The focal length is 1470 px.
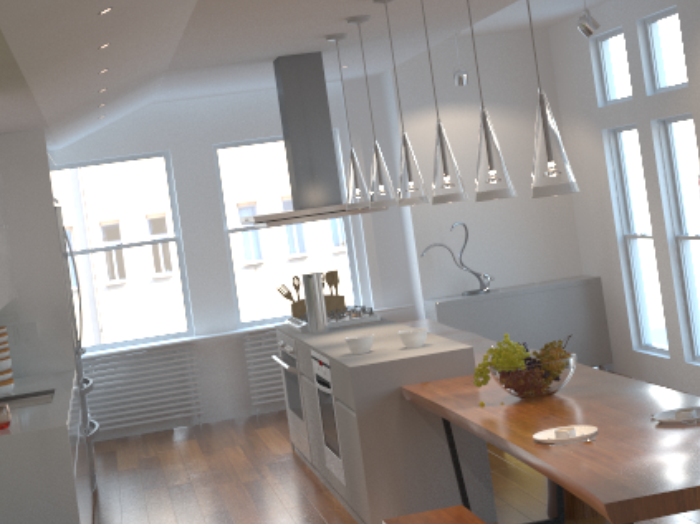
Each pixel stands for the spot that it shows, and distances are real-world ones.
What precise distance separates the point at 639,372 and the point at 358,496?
13.2 feet

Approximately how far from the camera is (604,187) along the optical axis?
1076cm

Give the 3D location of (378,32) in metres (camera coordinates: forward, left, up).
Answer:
(8.37, -0.16, 1.32)

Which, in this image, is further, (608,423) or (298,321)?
(298,321)

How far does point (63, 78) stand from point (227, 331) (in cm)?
526

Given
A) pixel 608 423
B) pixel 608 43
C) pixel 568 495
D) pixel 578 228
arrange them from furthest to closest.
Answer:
1. pixel 578 228
2. pixel 608 43
3. pixel 568 495
4. pixel 608 423

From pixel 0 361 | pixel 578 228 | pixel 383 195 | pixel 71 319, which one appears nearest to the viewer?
pixel 383 195

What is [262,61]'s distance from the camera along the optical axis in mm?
9217

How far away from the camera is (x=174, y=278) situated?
11676 mm

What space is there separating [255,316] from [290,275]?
0.43 m

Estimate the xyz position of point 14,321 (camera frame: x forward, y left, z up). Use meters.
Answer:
(8.84, 1.99, -0.35)

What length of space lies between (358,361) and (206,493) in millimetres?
2128

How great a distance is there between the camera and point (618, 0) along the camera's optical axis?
9907 mm

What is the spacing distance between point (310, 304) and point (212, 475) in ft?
4.55

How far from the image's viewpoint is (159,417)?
11.6 m

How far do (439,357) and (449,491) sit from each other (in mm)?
626

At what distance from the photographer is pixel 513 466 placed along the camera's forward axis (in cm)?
822

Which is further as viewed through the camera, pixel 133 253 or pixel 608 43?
pixel 133 253

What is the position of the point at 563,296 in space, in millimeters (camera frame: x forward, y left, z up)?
(11107, -1616, -260)

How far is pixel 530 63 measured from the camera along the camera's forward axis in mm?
11454

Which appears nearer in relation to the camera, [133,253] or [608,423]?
[608,423]

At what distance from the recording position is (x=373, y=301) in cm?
1175

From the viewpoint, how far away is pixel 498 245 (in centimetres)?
1145
